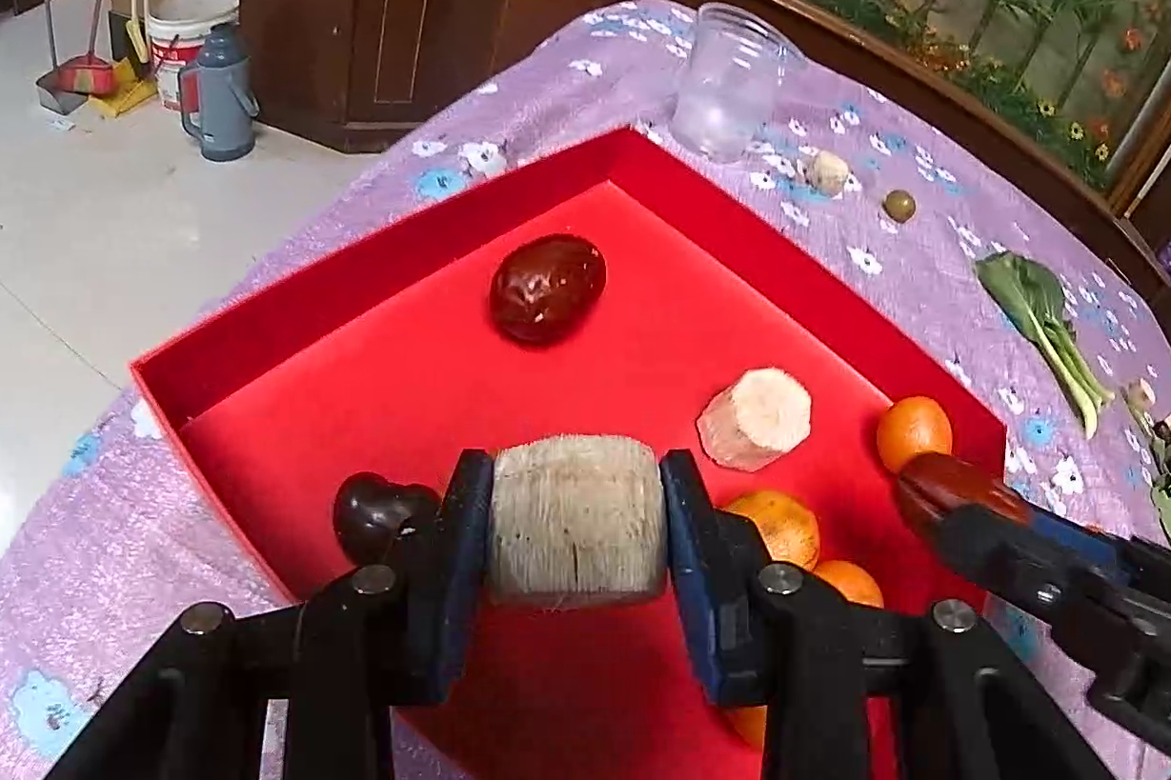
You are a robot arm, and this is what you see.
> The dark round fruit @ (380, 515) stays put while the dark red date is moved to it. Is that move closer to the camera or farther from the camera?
closer
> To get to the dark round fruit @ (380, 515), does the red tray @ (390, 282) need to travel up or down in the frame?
down
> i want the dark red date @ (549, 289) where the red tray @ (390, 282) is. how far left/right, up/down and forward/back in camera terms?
left 5.5 centimeters, up 0.3 centimeters, forward 0.2 centimeters
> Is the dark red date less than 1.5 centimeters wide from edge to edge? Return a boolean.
false
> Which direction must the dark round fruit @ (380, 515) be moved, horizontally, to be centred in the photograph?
right
